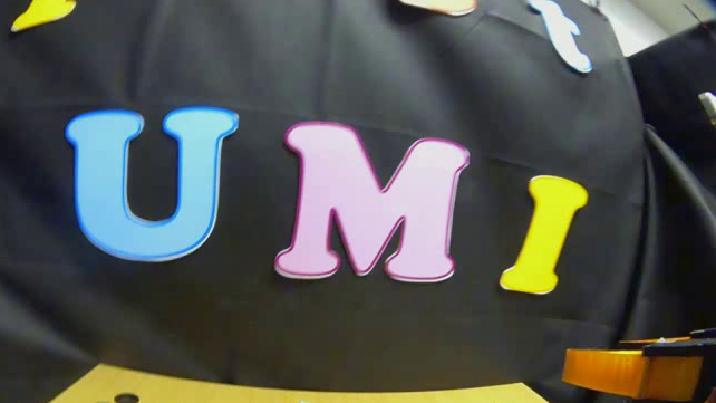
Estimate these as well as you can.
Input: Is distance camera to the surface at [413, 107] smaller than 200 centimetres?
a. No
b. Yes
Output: b. Yes
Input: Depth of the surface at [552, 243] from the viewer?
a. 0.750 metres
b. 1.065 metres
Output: a. 0.750 metres
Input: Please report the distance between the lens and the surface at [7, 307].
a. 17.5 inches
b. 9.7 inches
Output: a. 17.5 inches
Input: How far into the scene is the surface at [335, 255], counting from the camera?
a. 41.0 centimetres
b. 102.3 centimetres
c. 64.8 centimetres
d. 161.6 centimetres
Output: c. 64.8 centimetres
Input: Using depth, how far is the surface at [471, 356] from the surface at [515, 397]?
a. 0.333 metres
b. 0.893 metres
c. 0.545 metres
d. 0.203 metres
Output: d. 0.203 metres
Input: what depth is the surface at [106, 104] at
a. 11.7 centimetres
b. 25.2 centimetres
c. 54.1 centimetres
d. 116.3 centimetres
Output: c. 54.1 centimetres
